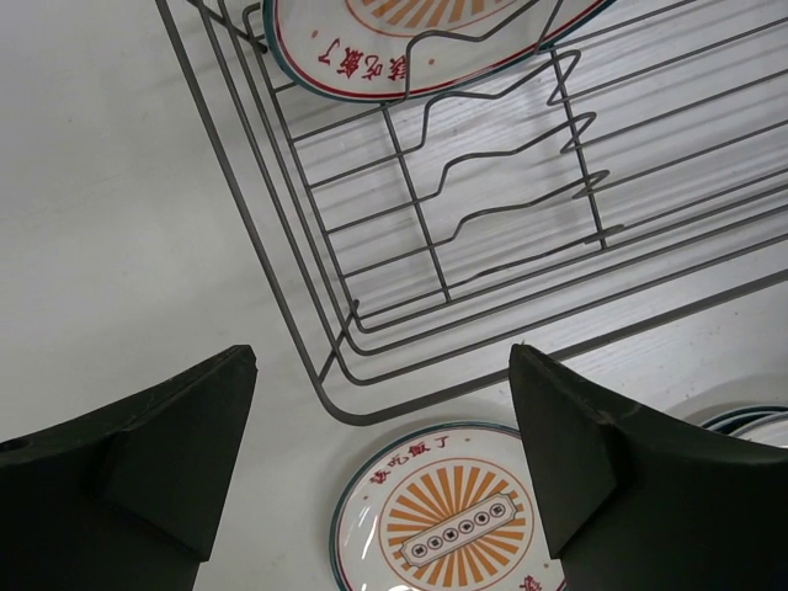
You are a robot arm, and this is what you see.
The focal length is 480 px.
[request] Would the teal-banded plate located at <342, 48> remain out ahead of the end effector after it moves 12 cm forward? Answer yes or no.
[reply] yes
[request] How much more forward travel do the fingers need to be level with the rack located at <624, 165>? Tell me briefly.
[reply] 20.0 cm from the fingertips.
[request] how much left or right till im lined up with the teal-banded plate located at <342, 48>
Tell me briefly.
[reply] 2.1 cm left, more or less.
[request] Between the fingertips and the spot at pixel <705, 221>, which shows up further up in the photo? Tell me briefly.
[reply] In the photo, the spot at pixel <705, 221> appears further up.
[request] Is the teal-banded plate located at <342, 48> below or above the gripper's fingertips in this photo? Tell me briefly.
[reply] In the photo, the teal-banded plate located at <342, 48> is above the gripper's fingertips.
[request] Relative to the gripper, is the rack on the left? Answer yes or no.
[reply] no
